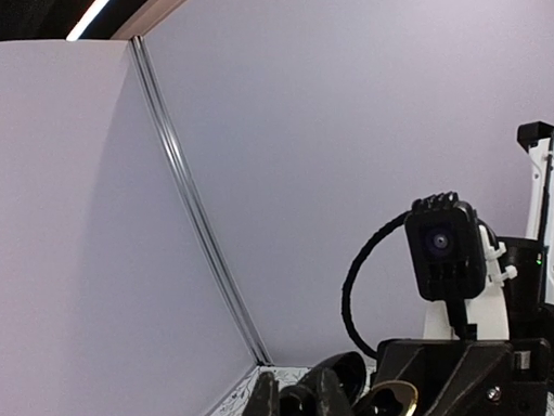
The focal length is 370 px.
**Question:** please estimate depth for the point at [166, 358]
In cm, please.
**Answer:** 75.6 centimeters

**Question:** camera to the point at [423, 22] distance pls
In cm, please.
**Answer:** 54.5 centimeters

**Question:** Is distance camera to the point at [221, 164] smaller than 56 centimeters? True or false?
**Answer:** False

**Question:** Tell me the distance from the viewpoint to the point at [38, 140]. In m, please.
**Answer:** 0.636 meters

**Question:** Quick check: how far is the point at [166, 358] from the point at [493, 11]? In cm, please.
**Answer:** 93.5 centimeters

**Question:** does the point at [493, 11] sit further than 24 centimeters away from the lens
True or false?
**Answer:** True

